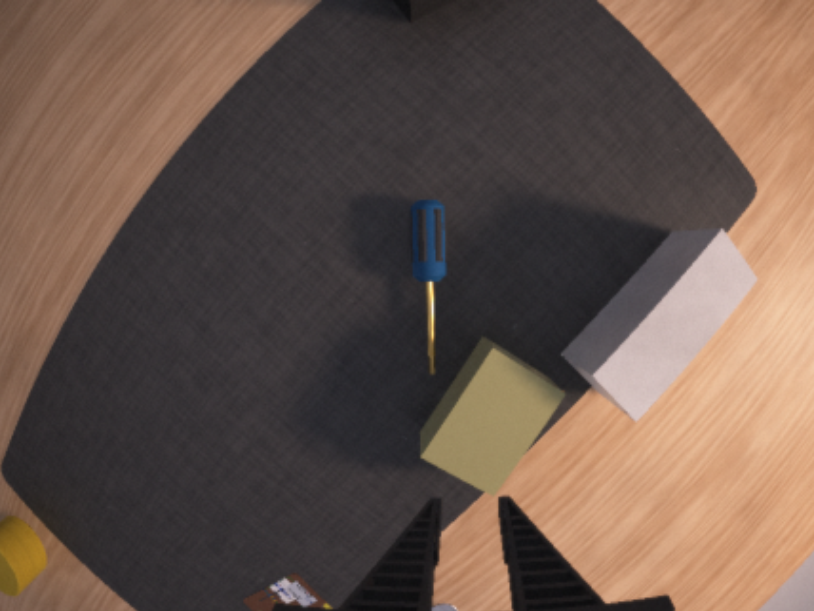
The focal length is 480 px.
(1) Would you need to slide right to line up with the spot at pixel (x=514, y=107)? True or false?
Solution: True.
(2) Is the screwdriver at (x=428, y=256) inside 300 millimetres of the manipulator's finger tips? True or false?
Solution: True.
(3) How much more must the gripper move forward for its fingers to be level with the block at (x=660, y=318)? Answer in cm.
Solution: Close to 7.4 centimetres.
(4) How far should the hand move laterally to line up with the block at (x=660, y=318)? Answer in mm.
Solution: It's 91 millimetres right.
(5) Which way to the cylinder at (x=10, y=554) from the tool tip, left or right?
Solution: Left, no doubt.
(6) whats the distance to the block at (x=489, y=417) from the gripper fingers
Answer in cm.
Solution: About 8.2 centimetres straight-line.
